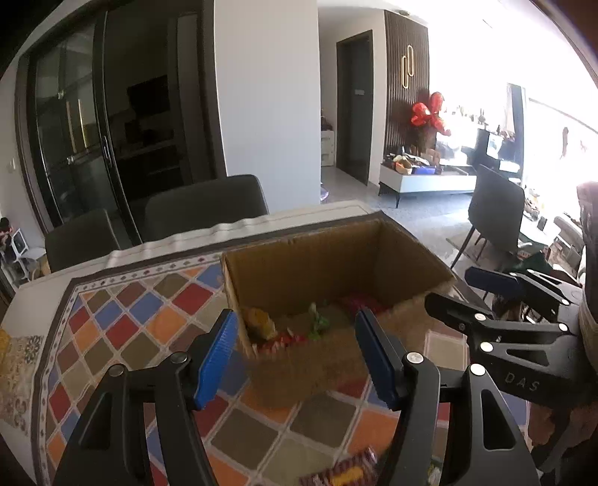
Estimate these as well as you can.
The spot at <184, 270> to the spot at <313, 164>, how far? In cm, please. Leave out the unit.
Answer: 118
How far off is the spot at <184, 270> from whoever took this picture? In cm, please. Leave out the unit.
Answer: 47
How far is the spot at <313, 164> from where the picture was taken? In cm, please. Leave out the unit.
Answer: 140
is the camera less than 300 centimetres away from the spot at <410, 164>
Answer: yes
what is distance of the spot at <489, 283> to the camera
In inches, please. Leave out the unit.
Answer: 6
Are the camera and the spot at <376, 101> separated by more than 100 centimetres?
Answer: yes
